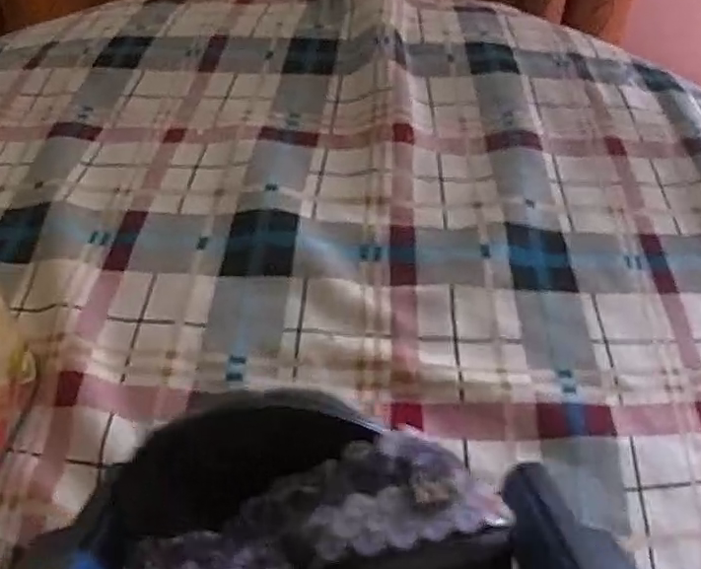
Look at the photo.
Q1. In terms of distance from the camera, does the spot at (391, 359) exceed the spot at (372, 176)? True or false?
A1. False.

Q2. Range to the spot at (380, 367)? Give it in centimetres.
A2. Approximately 14.3 centimetres.

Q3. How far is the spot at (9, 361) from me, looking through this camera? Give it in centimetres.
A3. Approximately 12.0 centimetres.

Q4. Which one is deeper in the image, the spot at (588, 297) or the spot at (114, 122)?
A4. The spot at (114, 122).

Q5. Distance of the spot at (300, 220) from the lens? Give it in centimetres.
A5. Approximately 17.5 centimetres.

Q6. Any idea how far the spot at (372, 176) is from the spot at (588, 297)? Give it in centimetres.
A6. Approximately 7.6 centimetres.

